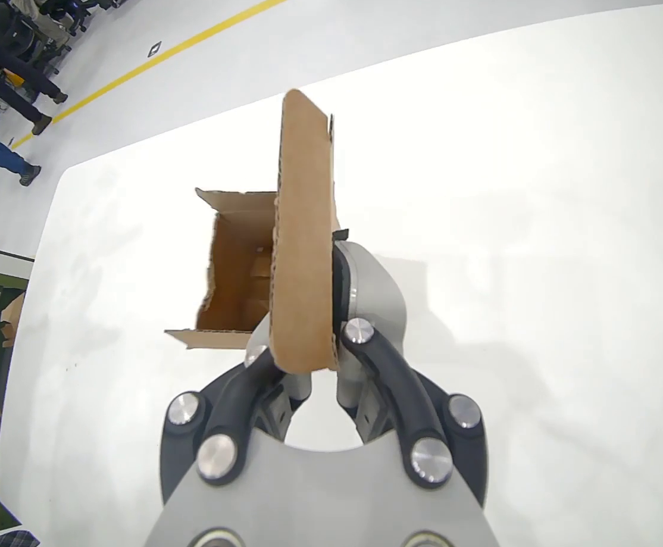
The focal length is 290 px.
What's the range from the camera to the small square marker located at [155, 48]? -> 1.633 m.
In the actual world, the small square marker located at [155, 48] is how far from the surface at [384, 408]? -> 2.396 m.
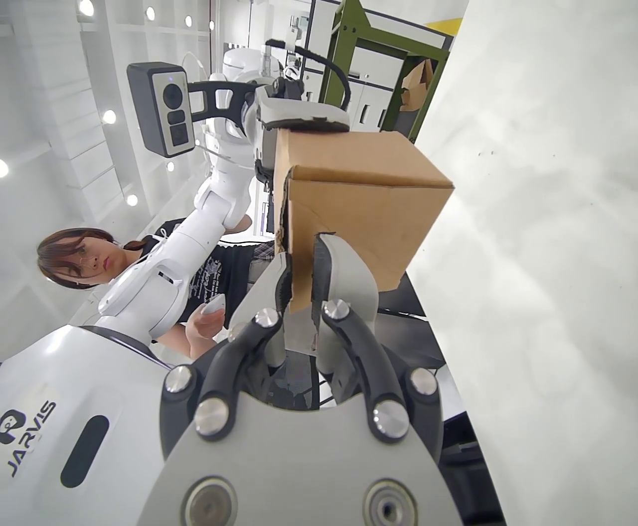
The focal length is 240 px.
What's the range from the camera to the carton wall located at [359, 219]? -> 0.125 m.
In the actual world, the surface at [516, 71] is how far from the carton wall located at [359, 219]? -> 0.324 m.
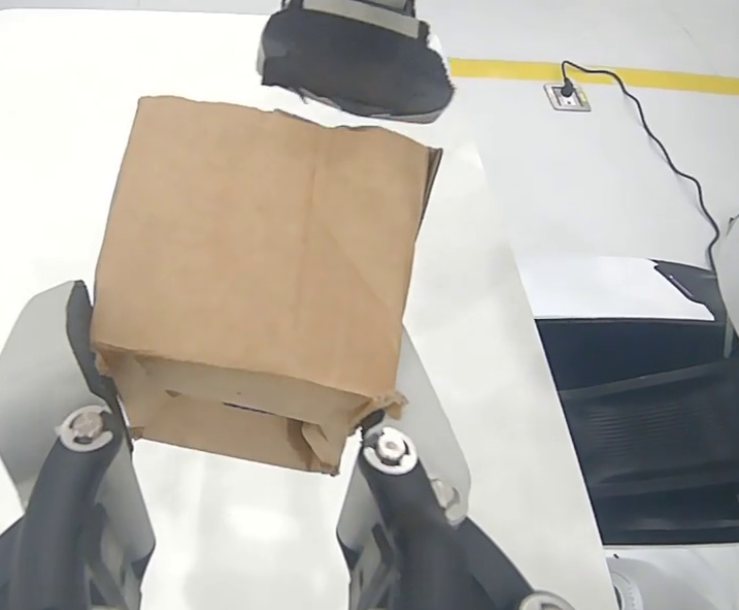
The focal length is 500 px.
What's the range from the camera to the brown corrugated-cardboard carton located at [261, 263]? -> 0.111 m.
In the actual world, the surface at [592, 6] is how far from the brown corrugated-cardboard carton located at [261, 263]? -> 2.441 m.
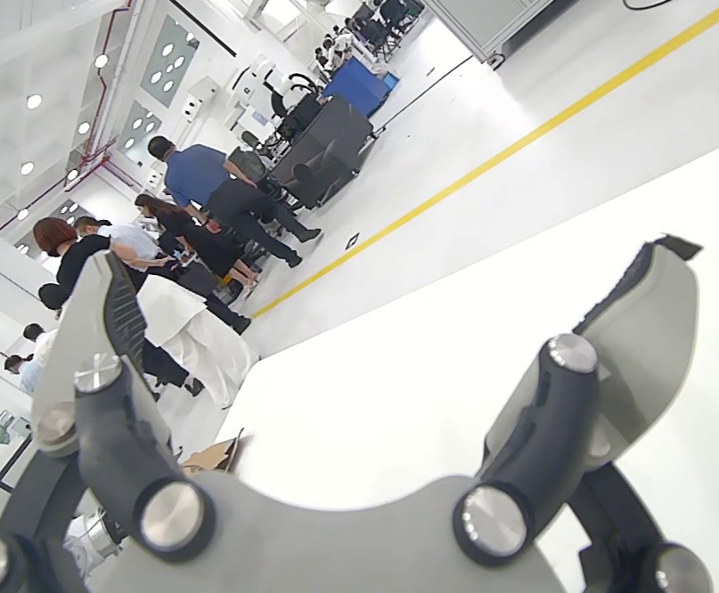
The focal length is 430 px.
What's the range from the camera to the carton located at [212, 457]? -> 0.739 m.
In the actual world, the carton located at [212, 457] is how far from the surface at [706, 164]? -> 0.766 m.
